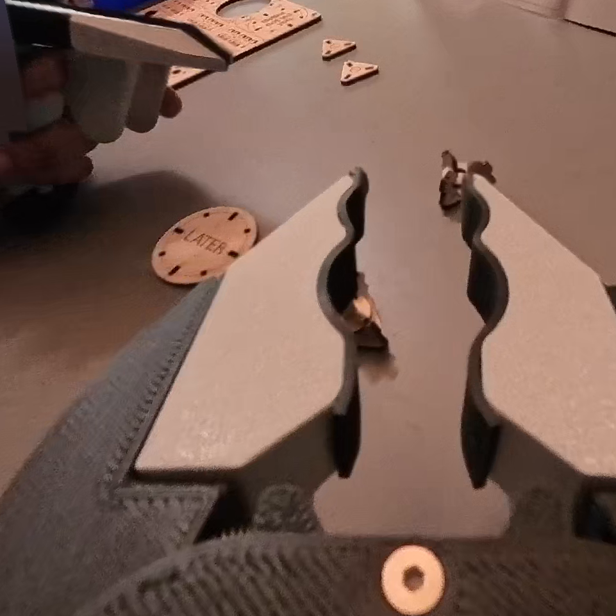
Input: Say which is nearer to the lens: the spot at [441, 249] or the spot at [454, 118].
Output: the spot at [441, 249]
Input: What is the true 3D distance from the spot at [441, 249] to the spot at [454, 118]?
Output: 11 cm
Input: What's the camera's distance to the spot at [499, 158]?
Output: 26 cm
